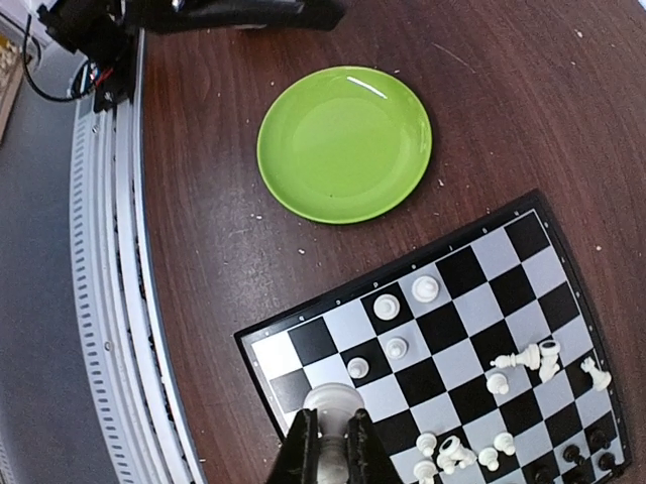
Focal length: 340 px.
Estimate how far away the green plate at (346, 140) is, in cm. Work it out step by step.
Physical size ≈ 15.0 cm
Edges: (257, 145), (431, 145)
Size in pixels = 431 − 257 = 174 px
Depth = focal length × physical size ÷ size in pixels = 340 × 15.0 ÷ 174 = 29.3 cm
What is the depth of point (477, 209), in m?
0.267
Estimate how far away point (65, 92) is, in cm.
40.6
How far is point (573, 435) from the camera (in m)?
0.202
